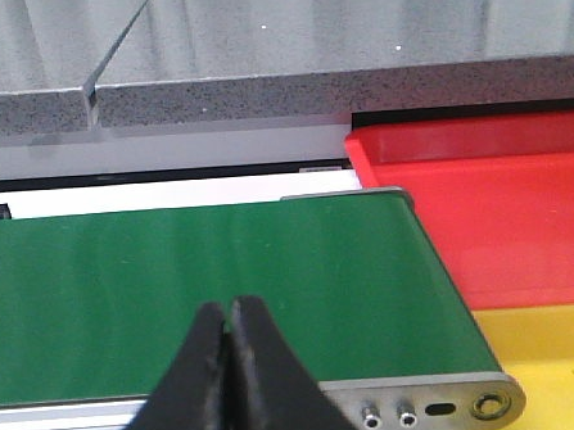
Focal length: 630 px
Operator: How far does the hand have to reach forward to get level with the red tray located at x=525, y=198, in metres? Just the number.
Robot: 0.360
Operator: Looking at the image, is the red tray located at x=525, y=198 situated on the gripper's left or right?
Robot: right
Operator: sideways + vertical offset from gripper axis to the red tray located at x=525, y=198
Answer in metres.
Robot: right by 0.228 / down by 0.117
